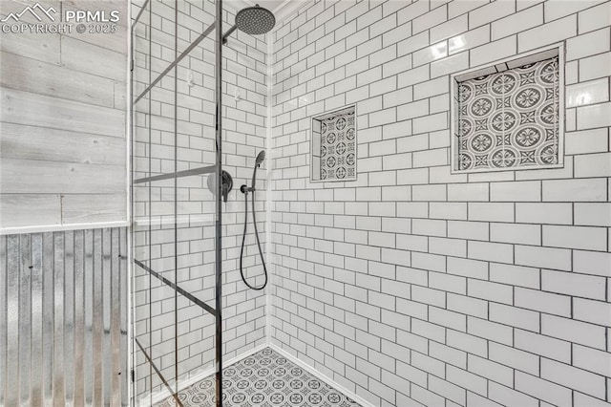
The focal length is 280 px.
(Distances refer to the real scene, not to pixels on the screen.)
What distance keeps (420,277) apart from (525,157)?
2.62ft

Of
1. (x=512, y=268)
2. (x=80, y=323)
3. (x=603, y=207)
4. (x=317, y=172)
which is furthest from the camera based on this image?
(x=317, y=172)

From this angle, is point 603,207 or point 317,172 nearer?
point 603,207

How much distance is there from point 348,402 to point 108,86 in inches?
100

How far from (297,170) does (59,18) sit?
5.44 ft

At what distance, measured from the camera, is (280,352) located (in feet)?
7.94

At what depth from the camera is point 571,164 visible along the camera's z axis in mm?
1138

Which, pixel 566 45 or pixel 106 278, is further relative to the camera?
pixel 106 278

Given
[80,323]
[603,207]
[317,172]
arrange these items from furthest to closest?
[317,172] > [80,323] > [603,207]

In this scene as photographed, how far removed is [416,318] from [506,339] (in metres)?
0.43

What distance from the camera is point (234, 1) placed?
2.24 meters

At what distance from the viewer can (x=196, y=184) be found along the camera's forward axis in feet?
4.20

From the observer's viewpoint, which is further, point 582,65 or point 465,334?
point 465,334

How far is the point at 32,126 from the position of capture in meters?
1.40

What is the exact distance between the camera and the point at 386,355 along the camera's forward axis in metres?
1.74

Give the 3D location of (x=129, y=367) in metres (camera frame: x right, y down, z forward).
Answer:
(-1.12, 1.04, 1.76)

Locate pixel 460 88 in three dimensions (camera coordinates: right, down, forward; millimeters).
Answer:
(840, -623, 1495)

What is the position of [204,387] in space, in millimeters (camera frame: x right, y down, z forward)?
(-461, 841, 1264)

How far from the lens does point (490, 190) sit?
4.40ft

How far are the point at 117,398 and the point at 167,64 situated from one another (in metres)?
2.01

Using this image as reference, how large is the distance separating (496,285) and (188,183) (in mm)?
1564

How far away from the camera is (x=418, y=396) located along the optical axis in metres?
1.60

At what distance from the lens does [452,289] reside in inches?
57.7
